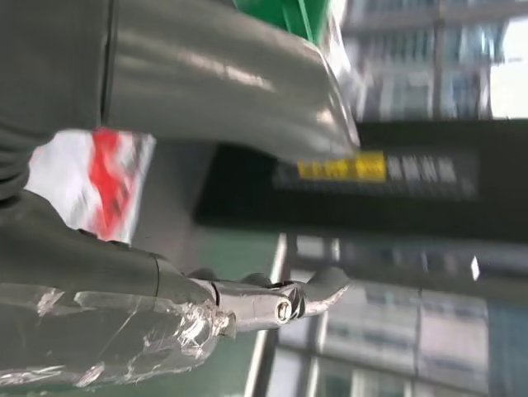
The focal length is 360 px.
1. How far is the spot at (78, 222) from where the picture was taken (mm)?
292 mm.
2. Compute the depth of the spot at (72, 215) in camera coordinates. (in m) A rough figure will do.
0.29 m.
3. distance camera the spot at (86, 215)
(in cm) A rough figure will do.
30 cm.
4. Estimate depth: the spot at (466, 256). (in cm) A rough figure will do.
34 cm.
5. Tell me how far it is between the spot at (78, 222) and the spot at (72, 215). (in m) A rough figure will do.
0.01 m.
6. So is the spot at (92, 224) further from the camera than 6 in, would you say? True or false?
True.
